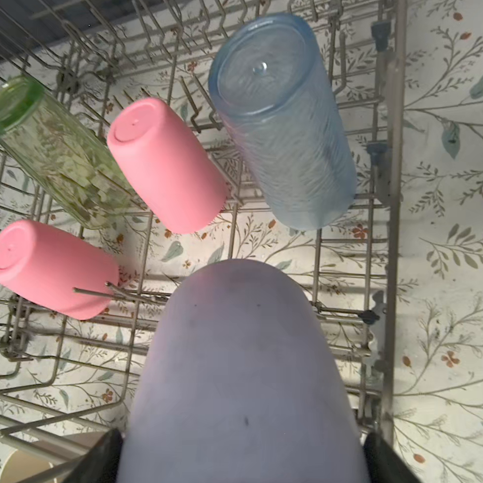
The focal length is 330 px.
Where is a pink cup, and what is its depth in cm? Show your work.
Position in the image: (167, 166)
Endpoints: (135, 190), (199, 142)
Apparent size = √((199 - 135)² + (190 - 142)²) = 80 px
Real size ≈ 6.8 cm
Depth = focal length · real size / apparent size = 330 · 6.8 / 80 = 28.1 cm
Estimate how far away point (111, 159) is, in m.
0.365
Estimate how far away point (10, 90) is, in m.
0.300
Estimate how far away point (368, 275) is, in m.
0.310
